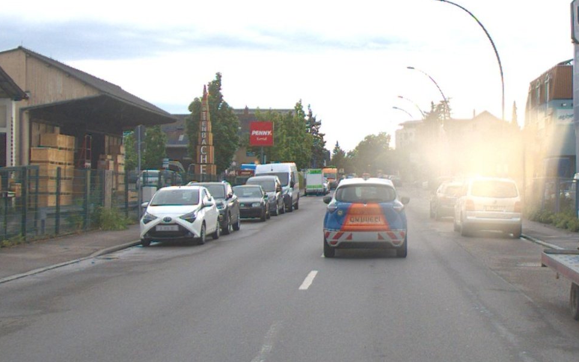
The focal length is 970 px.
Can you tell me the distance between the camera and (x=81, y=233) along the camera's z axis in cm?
2799

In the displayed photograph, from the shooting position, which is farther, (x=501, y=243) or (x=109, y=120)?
(x=109, y=120)

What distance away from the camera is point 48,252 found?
2181 cm

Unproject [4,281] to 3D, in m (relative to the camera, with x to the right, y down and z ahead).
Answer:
(-4.71, 1.59, 16.66)

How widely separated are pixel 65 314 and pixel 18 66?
124 feet

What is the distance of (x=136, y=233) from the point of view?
94.3 ft

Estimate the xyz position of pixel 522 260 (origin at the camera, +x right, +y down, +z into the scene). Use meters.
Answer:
(4.62, 1.50, 19.00)

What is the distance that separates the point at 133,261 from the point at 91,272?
2376 mm

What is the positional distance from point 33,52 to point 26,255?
3018 centimetres

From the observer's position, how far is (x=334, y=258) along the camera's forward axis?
19.1 meters

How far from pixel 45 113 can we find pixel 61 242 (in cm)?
2698

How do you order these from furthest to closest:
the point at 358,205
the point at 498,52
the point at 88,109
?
the point at 88,109 > the point at 498,52 > the point at 358,205

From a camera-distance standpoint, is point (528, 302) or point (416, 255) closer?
point (528, 302)

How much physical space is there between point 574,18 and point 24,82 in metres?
30.2

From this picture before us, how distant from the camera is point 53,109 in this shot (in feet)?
171

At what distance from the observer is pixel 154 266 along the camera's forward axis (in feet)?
62.5

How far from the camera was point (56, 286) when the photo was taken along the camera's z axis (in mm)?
15502

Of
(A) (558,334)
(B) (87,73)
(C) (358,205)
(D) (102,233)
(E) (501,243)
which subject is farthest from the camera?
(B) (87,73)

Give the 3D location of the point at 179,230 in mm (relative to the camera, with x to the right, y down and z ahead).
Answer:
(-2756, 1177, 24963)

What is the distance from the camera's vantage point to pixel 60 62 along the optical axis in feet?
174

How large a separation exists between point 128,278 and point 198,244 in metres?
8.95

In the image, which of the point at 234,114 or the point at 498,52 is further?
the point at 234,114

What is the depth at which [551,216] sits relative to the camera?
33399 millimetres
